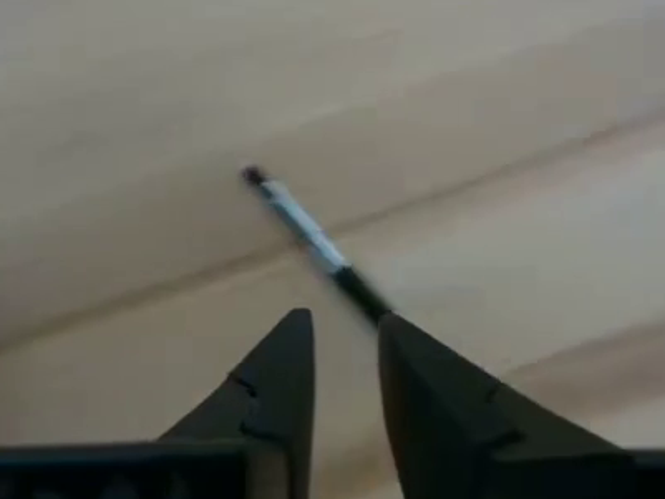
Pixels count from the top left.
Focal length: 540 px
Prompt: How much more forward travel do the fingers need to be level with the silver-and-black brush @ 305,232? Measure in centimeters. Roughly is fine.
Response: about 4 centimeters

